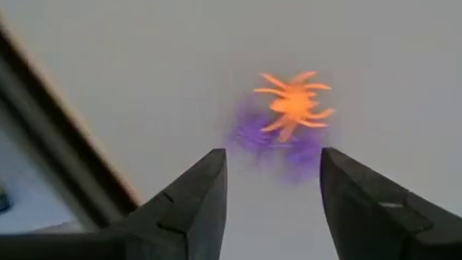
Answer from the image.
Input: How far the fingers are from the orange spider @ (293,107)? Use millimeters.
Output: 66 mm
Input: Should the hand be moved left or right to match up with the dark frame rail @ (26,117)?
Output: left
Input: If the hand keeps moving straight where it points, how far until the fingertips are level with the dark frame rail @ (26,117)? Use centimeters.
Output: 5.5 cm
